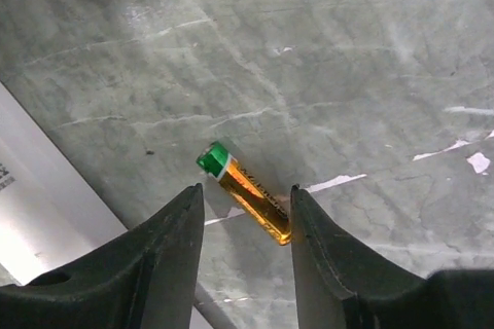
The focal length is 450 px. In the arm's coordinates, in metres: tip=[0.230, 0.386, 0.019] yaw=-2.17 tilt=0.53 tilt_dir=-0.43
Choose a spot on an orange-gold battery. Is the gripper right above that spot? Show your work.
Orange-gold battery: pixel (216, 160)
Spot straight below the gripper: (246, 193)
Offset right in the image ≈ -0.009 m
Offset up in the image ≈ 0.012 m
Image right, in the arm's axes = (cos(yaw), sin(yaw)) = (cos(-2.17), sin(-2.17)) = (-0.564, -0.826)
Image up, in the arm's axes = (-sin(yaw), cos(yaw)) = (0.826, -0.564)
Move = offset right × image right + offset up × image up = -0.009 × (-0.564, -0.826) + 0.012 × (0.826, -0.564) = (0.015, 0.001) m
Target = tip + move = (0.230, 0.386) + (0.015, 0.001) = (0.245, 0.387) m
Distance to move = √(0.015² + 0.001²) = 0.015 m
Lined up (within 0.02 m)? 0.015 < 0.02, so yes
